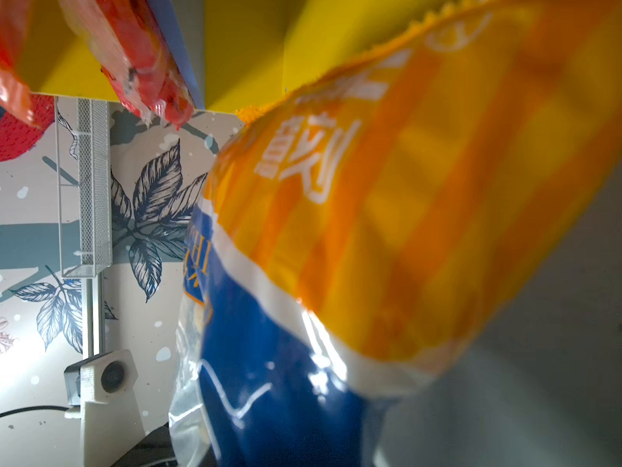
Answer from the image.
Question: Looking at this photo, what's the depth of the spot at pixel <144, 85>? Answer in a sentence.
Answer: The spot at pixel <144, 85> has a depth from the camera of 15.5 centimetres.

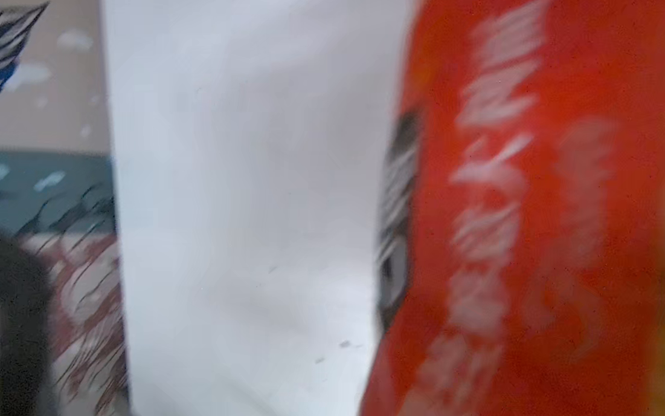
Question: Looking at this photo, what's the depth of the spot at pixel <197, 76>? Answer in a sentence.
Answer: The spot at pixel <197, 76> has a depth from the camera of 31.6 centimetres.

